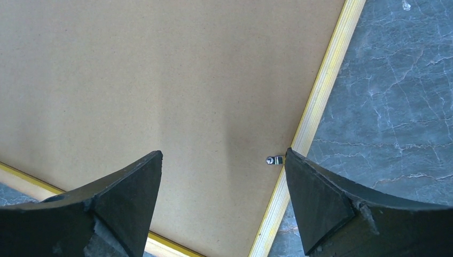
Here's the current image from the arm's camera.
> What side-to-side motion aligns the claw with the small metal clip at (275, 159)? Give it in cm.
5.0 to the right
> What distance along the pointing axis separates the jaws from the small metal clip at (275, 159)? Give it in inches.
1.5
